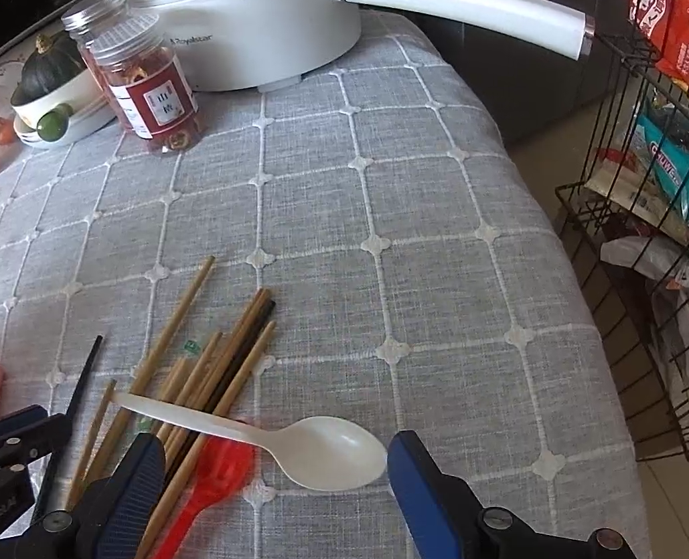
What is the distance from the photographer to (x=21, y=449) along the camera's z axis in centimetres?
13.0

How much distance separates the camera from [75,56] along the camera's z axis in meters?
0.31

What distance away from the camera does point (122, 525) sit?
2.59 inches

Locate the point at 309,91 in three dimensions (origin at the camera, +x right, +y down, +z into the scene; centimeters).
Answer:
(-2.6, -17.2, 34.6)

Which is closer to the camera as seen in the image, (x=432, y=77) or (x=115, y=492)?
(x=115, y=492)

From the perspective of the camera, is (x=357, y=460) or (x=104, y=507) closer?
(x=104, y=507)

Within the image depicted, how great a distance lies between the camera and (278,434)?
18.5 cm

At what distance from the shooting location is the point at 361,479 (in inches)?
6.95

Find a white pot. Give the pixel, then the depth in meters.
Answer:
(256,10), 0.275 meters

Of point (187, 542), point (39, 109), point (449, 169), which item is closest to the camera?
point (187, 542)

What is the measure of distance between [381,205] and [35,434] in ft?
0.79

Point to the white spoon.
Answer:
[317,451]

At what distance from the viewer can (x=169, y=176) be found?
306mm

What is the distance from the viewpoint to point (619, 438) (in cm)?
17.3

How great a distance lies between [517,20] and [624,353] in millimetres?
314

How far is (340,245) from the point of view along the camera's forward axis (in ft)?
0.83

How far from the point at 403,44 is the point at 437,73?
6.4cm

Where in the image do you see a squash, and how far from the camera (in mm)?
(55,83), 312 mm

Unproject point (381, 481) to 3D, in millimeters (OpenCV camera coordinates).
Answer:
(20, 93, 176)

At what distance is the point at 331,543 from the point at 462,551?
116mm
